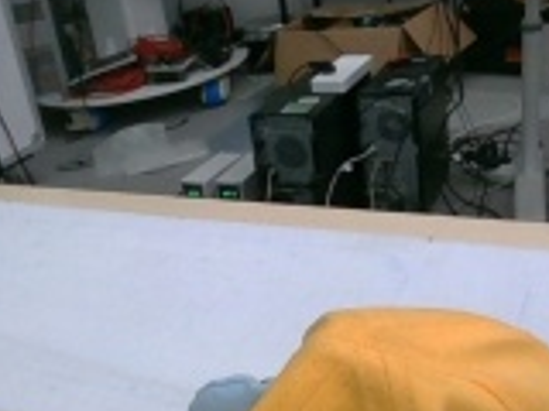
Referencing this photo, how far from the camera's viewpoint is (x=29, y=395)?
0.411 meters

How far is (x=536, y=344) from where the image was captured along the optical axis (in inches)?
9.42

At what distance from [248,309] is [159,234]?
144 mm

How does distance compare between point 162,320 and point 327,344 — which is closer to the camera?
point 327,344

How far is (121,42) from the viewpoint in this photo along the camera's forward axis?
3195 millimetres

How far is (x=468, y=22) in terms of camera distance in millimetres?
2909

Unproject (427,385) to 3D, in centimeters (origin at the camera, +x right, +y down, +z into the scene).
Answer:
(4.0, 4.8, 19.9)

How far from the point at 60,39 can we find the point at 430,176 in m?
1.888

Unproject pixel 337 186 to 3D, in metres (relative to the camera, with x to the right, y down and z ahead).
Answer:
(0.149, -0.044, 1.848)

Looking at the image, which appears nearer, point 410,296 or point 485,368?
point 485,368

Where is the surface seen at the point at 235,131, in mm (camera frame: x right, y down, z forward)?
(-156, -273, 2823)

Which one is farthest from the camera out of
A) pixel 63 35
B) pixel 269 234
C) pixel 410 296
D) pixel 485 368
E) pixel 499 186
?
pixel 63 35

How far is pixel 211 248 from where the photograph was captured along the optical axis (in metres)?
0.547

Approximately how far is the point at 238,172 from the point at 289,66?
39.91 inches

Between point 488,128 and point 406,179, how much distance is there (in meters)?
0.505

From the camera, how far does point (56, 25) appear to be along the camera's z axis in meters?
3.147

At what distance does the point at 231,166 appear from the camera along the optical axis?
207.7 centimetres

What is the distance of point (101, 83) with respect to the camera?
310.5 centimetres

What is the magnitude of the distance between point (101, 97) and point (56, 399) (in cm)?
274.3

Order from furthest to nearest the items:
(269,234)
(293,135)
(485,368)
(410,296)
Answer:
(293,135), (269,234), (410,296), (485,368)

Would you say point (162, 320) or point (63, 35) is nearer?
point (162, 320)

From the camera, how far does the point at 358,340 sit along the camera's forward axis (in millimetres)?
218

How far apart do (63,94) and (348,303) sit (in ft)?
9.351
